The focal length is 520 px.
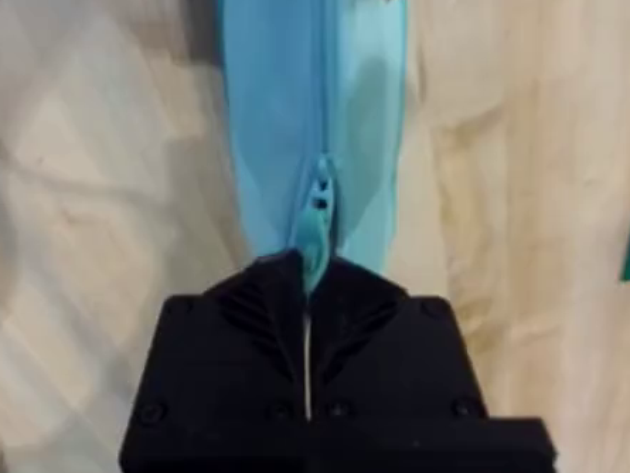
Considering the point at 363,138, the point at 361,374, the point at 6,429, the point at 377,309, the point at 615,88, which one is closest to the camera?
the point at 361,374

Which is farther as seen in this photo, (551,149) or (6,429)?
(6,429)

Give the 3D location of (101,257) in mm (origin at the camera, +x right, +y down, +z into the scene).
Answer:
(-126, 12, 303)

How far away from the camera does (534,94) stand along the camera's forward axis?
30.1 centimetres

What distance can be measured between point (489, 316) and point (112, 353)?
27.4 cm

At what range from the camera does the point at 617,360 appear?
1.515 ft

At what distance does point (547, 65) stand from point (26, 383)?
383 millimetres

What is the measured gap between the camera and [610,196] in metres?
0.356

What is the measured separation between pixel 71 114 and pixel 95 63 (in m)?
0.029

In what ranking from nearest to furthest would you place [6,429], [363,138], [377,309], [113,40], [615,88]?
[377,309]
[363,138]
[113,40]
[615,88]
[6,429]

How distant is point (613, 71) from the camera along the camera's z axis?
304mm

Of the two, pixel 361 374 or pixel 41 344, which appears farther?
pixel 41 344

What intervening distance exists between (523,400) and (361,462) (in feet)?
1.367

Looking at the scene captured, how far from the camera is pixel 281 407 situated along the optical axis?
0.131 metres

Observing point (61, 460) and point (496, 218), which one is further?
point (61, 460)

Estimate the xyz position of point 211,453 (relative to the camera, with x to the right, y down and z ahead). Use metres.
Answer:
(-0.023, 0.048, 0.115)

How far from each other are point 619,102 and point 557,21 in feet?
0.241

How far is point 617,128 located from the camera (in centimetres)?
32.6

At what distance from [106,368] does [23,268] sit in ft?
0.310

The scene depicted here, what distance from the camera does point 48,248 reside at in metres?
0.293

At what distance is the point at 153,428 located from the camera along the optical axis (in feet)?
0.406

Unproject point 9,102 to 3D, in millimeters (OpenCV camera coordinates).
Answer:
(-148, -65, 246)

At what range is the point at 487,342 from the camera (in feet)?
1.359
